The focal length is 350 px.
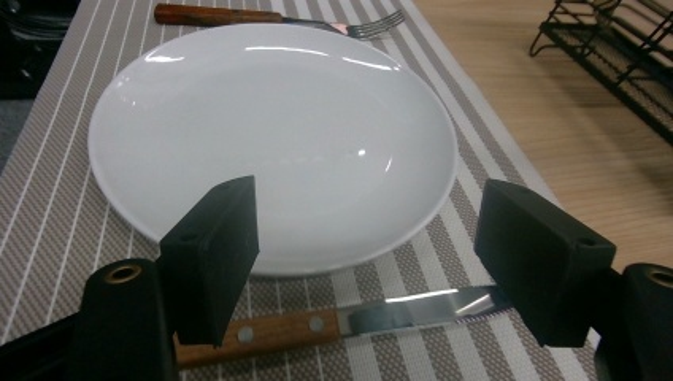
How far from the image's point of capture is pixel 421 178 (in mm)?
193

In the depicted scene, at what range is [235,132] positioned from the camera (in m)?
0.206

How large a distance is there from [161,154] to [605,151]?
297 mm

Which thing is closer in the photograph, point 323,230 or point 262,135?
point 323,230

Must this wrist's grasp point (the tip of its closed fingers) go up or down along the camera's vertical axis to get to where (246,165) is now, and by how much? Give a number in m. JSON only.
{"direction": "up", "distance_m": 0.021}

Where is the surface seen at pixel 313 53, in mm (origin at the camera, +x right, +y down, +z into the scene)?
(-17, -103, 256)

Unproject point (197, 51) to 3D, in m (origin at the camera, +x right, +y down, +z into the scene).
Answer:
(-0.094, -0.095, 0.233)

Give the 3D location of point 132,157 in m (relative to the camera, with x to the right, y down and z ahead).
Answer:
(-0.104, -0.017, 0.175)

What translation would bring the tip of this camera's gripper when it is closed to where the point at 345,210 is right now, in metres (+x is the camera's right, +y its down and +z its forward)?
(-0.005, 0.003, 0.067)

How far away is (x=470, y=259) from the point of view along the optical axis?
0.176 m

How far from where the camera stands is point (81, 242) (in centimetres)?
15.3

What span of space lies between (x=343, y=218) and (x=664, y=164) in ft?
0.812

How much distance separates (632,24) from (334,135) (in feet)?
1.370

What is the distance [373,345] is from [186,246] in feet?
0.341

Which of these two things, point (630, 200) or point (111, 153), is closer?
point (111, 153)

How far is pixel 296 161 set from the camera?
198 mm

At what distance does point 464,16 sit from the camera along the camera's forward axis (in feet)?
1.178

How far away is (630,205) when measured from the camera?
217mm

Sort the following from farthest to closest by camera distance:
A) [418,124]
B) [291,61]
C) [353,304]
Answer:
[291,61], [418,124], [353,304]

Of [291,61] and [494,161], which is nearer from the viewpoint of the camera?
[494,161]

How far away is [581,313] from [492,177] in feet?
0.506

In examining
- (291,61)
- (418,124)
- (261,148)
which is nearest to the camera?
(261,148)

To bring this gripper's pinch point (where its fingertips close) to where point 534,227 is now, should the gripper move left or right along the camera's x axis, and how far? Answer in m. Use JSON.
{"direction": "right", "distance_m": 0.036}

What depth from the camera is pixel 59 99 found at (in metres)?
0.209

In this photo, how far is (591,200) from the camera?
0.215 m

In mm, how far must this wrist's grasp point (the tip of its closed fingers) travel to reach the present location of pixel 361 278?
58

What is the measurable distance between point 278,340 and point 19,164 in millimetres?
165
